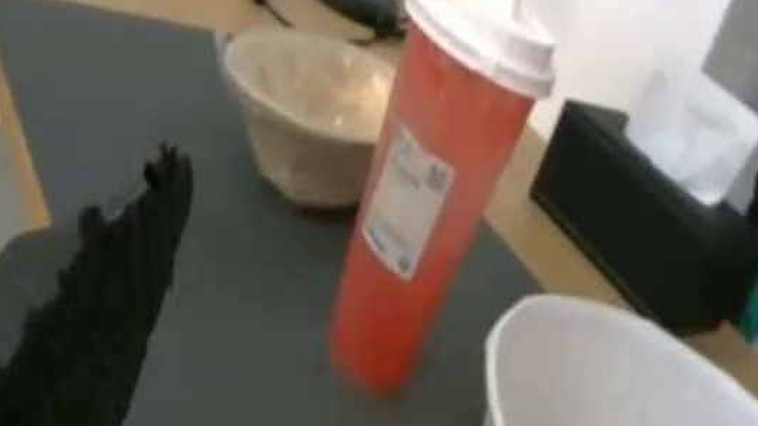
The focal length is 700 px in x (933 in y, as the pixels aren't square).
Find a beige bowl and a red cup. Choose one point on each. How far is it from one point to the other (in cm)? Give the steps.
Beige bowl: pixel (315, 92), depth ≈ 62.0 cm
Red cup: pixel (473, 75), depth ≈ 35.4 cm
Gap in the image plane ≈ 12.2 cm
Depth gap = 62.0 - 35.4 = 26.6 cm
Straight-line distance = √(gap in the image plane² + depth gap²) = √(12.2² + 26.6²) = 29.3 cm
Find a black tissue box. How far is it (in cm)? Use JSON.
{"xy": [679, 258], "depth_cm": 66.9}
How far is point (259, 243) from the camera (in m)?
0.49
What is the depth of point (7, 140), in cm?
48.5
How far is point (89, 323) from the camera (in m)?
0.09
